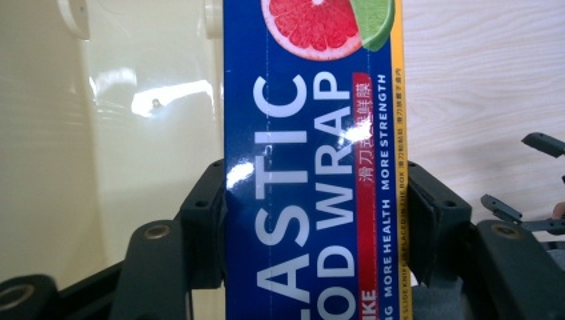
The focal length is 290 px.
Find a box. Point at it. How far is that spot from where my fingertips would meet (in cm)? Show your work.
Where the fingertips would meet: pixel (307, 179), depth ~ 11.4 cm
Box: pixel (316, 160), depth ~ 8.2 cm
Forward = object depth - fingertip depth = 8.2 - 11.4 = -3.2 cm
Right of the fingertips ~ 0.0 cm
Down from the fingertips ~ -0.7 cm
Distance = sqrt(forward**2 + right**2 + down**2) = sqrt((-3.2)**2 + 0.0**2 + (-0.7)**2) = 3.3 cm
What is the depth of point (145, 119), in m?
0.324
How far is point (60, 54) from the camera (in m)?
0.268
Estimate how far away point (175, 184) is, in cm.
33.6
